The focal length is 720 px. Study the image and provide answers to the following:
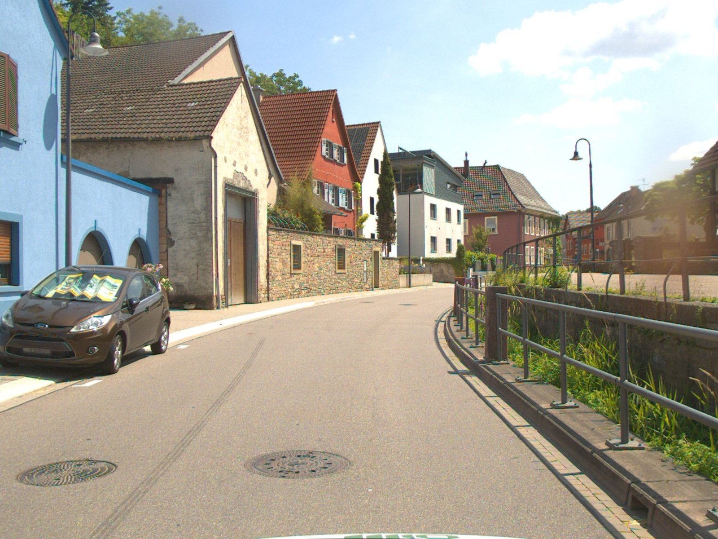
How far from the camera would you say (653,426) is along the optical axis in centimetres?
658

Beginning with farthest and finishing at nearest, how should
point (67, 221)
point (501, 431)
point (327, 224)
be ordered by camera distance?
point (327, 224)
point (67, 221)
point (501, 431)

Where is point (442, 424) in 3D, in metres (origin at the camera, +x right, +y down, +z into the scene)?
(0.83, 1.47, 7.21)

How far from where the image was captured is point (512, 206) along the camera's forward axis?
7844cm

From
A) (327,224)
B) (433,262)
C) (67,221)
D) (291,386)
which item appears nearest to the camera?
(291,386)

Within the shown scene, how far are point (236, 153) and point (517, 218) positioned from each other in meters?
56.2

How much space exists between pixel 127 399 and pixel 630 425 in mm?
5497

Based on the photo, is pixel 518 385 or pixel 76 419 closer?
pixel 76 419

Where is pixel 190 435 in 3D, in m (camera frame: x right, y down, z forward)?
(-1.56, 1.46, 6.69)

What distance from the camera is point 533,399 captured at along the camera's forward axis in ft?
26.3

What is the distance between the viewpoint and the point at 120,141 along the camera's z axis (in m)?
24.2

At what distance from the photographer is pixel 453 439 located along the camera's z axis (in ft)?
21.7

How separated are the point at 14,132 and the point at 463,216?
63.4 metres

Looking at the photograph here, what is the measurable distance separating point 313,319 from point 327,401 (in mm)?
13679

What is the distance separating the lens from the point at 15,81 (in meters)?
14.8

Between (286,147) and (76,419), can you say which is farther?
(286,147)

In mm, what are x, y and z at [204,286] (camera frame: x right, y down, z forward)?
(-5186, 541, 24321)

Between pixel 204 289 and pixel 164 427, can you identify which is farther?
pixel 204 289

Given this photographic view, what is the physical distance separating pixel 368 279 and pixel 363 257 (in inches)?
52.8

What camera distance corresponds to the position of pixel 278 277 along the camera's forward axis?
30.7 m

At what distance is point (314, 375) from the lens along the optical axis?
10557 mm

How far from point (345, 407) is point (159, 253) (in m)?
17.7

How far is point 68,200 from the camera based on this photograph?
55.1 feet
